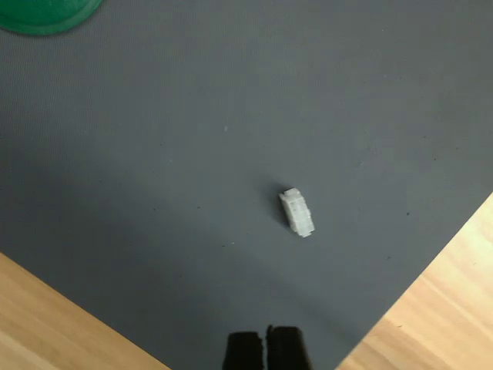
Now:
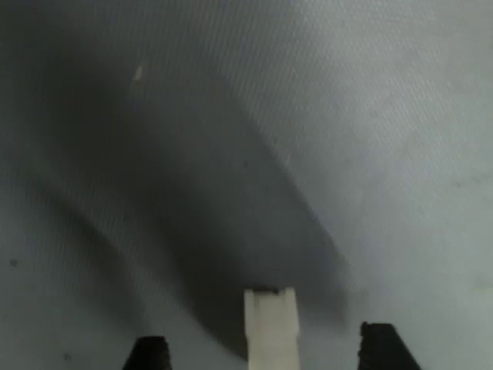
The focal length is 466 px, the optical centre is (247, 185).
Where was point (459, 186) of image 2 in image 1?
[328, 137]
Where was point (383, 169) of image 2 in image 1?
[301, 139]
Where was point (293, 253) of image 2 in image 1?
[285, 178]
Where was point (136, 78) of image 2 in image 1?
[219, 133]
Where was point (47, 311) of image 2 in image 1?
[207, 229]
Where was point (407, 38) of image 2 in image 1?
[291, 98]
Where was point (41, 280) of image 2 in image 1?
[203, 215]
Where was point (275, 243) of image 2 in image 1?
[277, 176]
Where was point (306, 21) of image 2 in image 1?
[261, 103]
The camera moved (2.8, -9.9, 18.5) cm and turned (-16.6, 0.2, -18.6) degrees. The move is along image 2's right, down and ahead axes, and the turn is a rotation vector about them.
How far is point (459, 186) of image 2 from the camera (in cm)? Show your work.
Match in image 1: (328, 137)
Lens distortion: small
Without the rotation = (328, 137) rotated by (16.6, -0.2, 18.6) degrees = (366, 26)
Disparity in y = 26 - 186 = -160 px
Pixels from centre = 26 - 185 = -159 px
Depth = (focal length * move down - pixels from centre * move ahead) / disparity = (466 * (-9.9) - (-159) * 18.5) / (-160) = (-4613.4 - (-2941.5)) / (-160) = -1671.9 / (-160) = 10.4 cm
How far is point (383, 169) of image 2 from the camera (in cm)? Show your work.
Match in image 1: (301, 139)
Lens distortion: small
Without the rotation = (301, 139) rotated by (16.6, -0.2, 18.6) degrees = (338, 19)
Disparity in y = 19 - 169 = -150 px
Pixels from centre = 19 - 185 = -166 px
Depth = (focal length * move down - pixels from centre * move ahead) / disparity = (466 * (-9.9) - (-166) * 18.5) / (-150) = (-4613.4 - (-3071)) / (-150) = -1542.4 / (-150) = 10.3 cm
